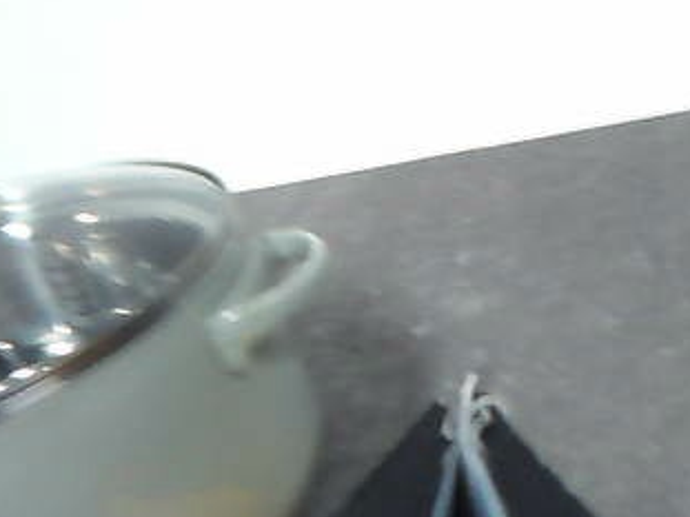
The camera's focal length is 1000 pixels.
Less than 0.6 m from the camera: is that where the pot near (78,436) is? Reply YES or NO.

YES

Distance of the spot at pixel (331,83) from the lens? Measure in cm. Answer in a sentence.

In this image, the depth of the spot at pixel (331,83) is roughly 80.2 cm.

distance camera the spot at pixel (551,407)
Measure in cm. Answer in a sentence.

Measured from the camera, the spot at pixel (551,407) is 47.5 cm away.

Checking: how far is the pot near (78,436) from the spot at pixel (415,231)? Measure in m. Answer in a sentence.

Going straight from the pot near (78,436) to the spot at pixel (415,231) covers 0.383 m.

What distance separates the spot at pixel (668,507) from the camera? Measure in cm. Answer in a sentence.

Looking through the camera, the spot at pixel (668,507) is about 39.2 cm away.

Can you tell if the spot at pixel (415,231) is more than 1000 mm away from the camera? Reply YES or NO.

NO

